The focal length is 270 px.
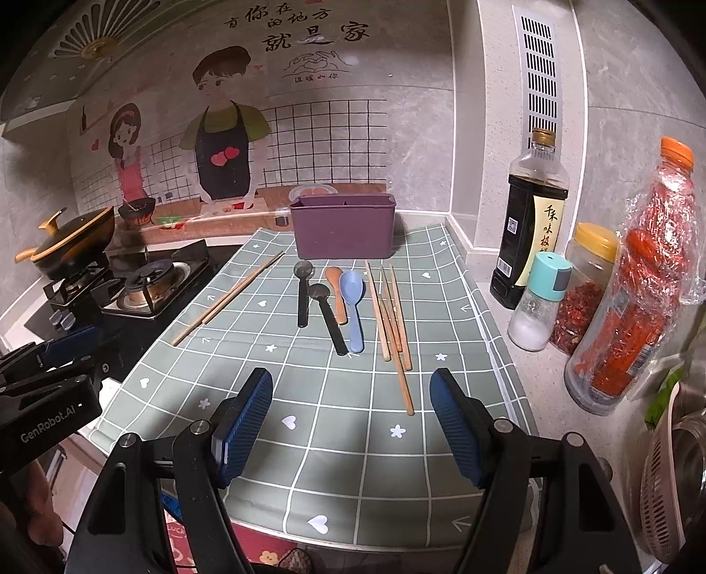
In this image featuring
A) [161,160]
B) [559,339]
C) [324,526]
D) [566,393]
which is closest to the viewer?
[324,526]

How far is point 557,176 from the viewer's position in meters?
0.248

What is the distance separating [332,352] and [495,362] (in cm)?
18.9

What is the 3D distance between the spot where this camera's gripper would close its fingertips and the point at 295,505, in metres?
0.128

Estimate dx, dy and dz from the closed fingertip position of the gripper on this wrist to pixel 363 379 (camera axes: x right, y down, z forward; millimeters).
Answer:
(11, 47, 144)

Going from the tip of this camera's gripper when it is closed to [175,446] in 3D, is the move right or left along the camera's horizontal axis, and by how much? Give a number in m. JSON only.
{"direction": "left", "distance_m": 0.054}

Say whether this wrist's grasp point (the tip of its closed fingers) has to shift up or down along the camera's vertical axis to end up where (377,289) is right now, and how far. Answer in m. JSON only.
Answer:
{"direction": "up", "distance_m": 0.051}

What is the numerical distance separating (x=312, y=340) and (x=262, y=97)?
1.782 feet

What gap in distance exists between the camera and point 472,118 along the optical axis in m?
0.353

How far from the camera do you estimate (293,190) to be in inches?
23.27

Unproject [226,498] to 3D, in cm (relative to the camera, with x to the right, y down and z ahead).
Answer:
(-9.9, 15.8, 15.6)

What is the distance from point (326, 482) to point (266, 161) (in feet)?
2.046

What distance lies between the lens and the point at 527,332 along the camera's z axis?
282 mm

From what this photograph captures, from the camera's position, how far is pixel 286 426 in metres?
0.227

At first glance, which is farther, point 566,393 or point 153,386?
point 153,386

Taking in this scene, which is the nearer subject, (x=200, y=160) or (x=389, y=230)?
(x=389, y=230)

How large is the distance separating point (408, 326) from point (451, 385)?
249 millimetres

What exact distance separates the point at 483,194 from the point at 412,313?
0.217m

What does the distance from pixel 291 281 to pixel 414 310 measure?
210mm

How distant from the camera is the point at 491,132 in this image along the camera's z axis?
1.000 ft

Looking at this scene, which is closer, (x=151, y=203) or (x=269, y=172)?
(x=269, y=172)

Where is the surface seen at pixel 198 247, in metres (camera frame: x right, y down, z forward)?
(-0.315, -0.107, 0.489)

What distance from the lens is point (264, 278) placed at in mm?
459

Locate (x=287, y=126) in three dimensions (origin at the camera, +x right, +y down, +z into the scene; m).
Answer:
(-0.142, -0.383, 0.502)

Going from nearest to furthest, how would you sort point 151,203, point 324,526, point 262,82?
point 324,526 < point 262,82 < point 151,203

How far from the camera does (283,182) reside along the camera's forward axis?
1.905 feet

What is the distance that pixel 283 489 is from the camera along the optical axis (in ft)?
0.556
